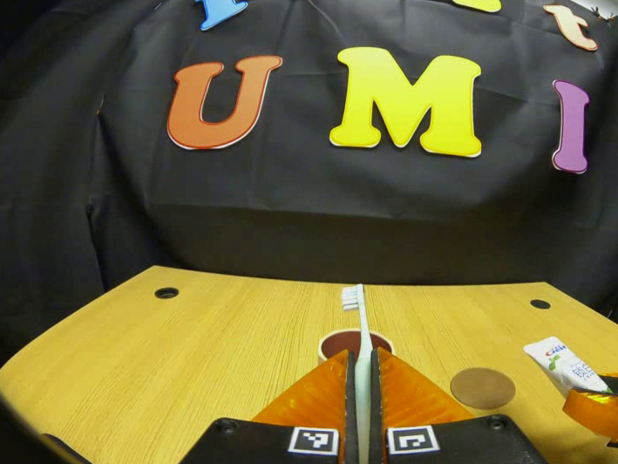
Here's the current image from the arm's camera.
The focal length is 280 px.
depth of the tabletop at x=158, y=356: 0.306m
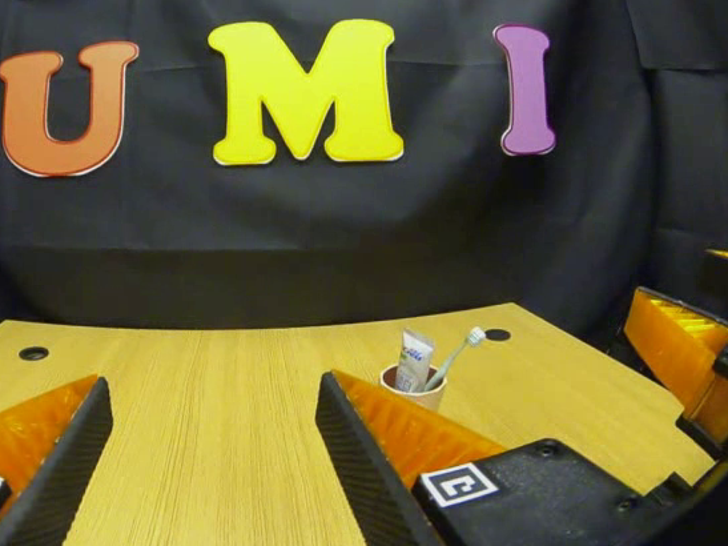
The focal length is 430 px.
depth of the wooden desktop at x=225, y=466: 0.452m
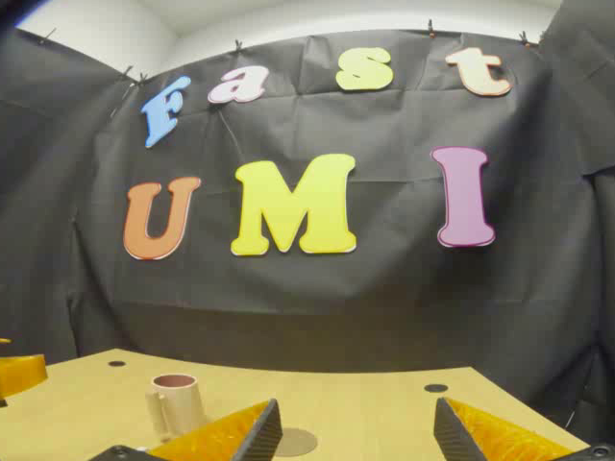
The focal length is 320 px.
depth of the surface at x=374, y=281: 0.727m
